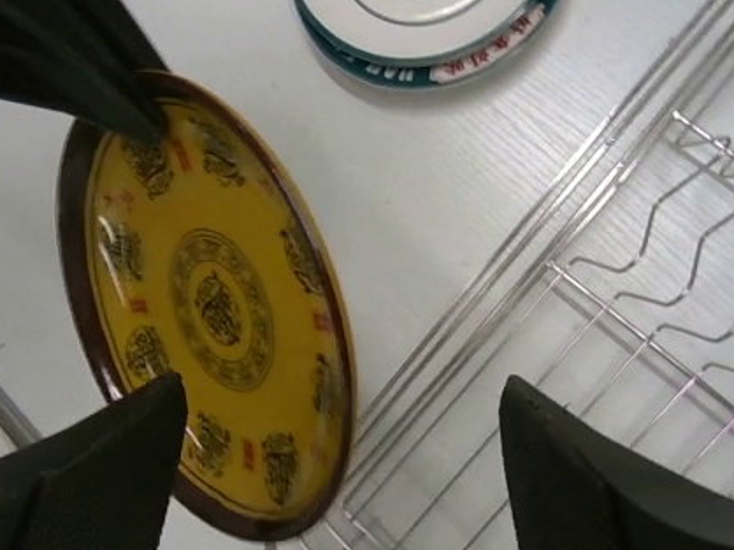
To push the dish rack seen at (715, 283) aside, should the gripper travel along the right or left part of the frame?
right

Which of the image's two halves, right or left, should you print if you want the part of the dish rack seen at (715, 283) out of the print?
left

